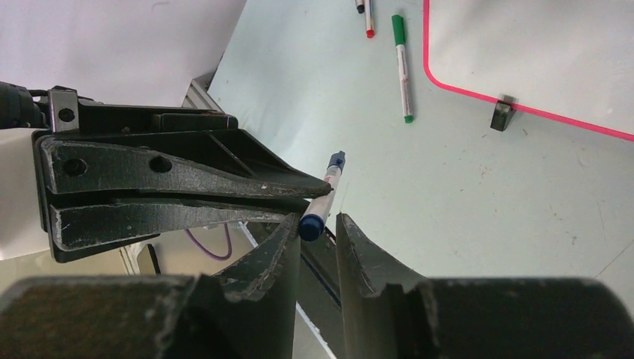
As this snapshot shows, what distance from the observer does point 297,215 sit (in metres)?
0.132

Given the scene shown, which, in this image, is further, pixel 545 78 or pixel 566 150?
pixel 566 150

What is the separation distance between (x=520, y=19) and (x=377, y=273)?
27.9 cm

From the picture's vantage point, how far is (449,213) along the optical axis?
363 millimetres

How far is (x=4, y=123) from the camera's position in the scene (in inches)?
6.85

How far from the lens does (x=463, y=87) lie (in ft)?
1.097

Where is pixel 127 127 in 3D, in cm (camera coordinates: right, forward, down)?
(-10.5, 17.4, -2.9)

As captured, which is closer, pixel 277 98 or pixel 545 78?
pixel 545 78

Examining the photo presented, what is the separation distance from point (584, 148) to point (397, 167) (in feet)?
0.608

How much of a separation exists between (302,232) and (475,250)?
0.279 metres

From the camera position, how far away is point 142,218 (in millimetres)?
153

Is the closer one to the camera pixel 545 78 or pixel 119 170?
pixel 119 170

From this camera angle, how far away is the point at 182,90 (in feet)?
2.415

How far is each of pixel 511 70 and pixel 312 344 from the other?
1.411ft

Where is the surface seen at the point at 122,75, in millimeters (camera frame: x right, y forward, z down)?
(-396, 641, -213)

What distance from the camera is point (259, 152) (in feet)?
0.621

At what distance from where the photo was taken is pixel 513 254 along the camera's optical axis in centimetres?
32.2

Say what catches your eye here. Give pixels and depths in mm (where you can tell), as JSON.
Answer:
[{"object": "blue cap", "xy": [312, 226], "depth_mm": 132}, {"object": "spare pens", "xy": [402, 67], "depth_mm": 398}, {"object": "marker", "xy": [333, 174]}]
